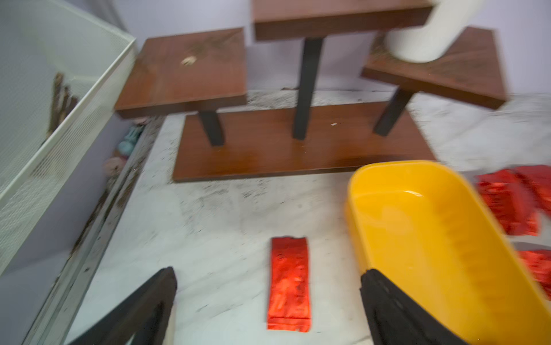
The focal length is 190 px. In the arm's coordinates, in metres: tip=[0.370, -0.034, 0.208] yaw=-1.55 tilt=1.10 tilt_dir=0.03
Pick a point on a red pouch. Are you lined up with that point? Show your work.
Red pouch: at (288, 283)
Spot straight below the gripper: (276, 305)
Gap right in the image ≈ 0.017 m
Gap up in the image ≈ 0.023 m
Image right, in the arm's axes = (cos(yaw), sin(yaw)) = (cos(-1.55), sin(-1.55)) = (0.021, -1.000)
Image up, in the arm's axes = (-sin(yaw), cos(yaw)) = (1.000, 0.021)
Move = gap right · image right + gap up · image up = 0.017 · (0.021, -1.000) + 0.023 · (1.000, 0.021) = (0.023, -0.017) m
Goal = tip + move = (0.370, -0.034) + (0.023, -0.017) = (0.393, -0.051) m
Distance to move = √(0.023² + (-0.017)²) = 0.029 m
Lined up (within 0.02 m)? 0.029 ≥ 0.02, so no
